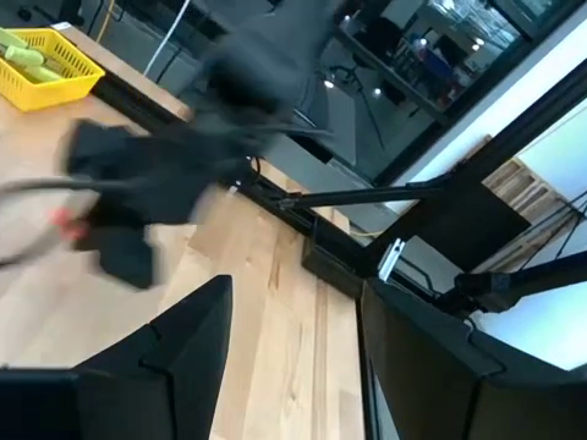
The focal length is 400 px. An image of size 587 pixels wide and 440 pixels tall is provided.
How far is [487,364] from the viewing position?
6.4 cm

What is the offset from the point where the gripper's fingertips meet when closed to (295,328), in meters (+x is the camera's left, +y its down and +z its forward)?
(-0.001, 0.142, 0.484)

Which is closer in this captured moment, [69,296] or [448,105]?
[69,296]

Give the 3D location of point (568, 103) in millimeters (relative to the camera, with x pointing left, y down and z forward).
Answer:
(-404, -173, 620)

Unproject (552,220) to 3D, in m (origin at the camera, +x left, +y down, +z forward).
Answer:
(-2.197, 0.007, 3.558)

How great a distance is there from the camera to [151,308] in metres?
0.452

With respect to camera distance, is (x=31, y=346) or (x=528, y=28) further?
(x=528, y=28)

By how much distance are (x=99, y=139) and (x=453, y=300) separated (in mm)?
801

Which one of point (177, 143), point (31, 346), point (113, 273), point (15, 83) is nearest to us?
point (177, 143)

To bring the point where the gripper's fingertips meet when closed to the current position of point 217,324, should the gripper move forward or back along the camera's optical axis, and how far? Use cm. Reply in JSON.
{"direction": "back", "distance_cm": 2.7}

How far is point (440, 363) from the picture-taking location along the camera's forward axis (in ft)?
0.229

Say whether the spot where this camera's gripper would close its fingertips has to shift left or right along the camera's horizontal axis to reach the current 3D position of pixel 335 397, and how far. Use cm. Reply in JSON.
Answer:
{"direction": "right", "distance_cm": 5.7}

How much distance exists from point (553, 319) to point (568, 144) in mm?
1372

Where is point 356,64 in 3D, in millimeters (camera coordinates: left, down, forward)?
(-554, -1396, 3611)

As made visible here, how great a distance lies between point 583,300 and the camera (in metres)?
2.989

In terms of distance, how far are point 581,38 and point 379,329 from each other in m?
3.859

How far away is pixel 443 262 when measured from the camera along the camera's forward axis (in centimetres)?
379.4

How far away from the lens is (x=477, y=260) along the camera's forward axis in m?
3.843

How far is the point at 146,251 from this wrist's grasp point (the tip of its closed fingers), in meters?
0.251

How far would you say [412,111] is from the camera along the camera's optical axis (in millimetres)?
3669

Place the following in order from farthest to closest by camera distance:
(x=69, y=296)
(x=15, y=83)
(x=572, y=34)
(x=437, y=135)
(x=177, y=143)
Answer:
(x=437, y=135) > (x=572, y=34) > (x=15, y=83) > (x=69, y=296) > (x=177, y=143)

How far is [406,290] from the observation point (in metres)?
0.881

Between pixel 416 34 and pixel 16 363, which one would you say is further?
pixel 416 34

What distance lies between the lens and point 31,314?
359mm

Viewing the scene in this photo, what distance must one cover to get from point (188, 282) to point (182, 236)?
0.083 m

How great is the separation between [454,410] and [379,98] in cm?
386.1

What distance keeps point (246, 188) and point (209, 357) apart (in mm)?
679
